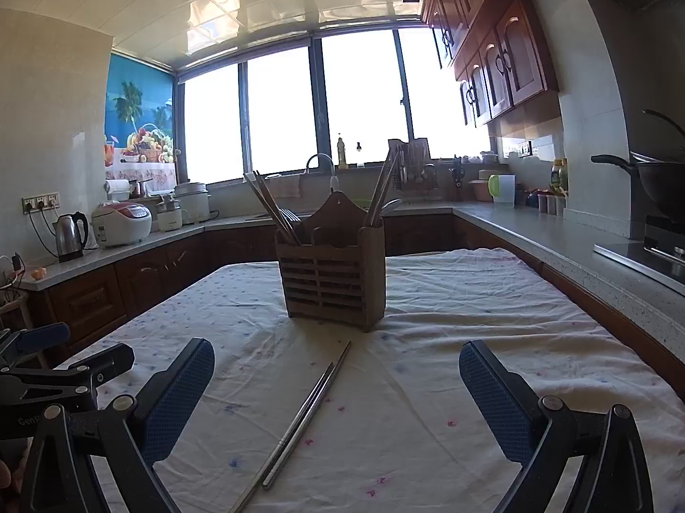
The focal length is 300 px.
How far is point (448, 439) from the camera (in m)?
0.182
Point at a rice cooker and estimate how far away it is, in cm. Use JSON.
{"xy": [117, 223], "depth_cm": 111.9}
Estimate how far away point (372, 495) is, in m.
0.144
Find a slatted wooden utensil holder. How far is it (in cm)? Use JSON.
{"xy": [332, 277], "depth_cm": 38.9}
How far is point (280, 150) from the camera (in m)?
2.207
